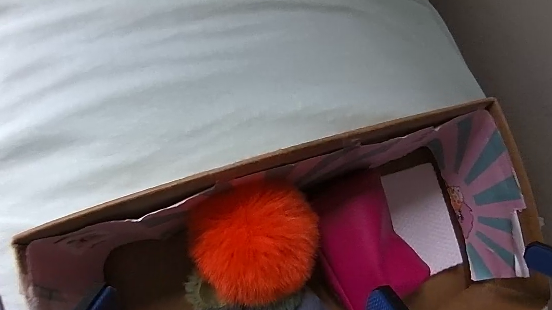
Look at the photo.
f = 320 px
[request] Getting the orange pom-pom to the pink pouch means moving it which way on screen, right or left?
[A] right
[B] left
[reply] A
[request] Check this for me: is the orange pom-pom narrower than 2 in?
[A] No
[B] Yes
[reply] A
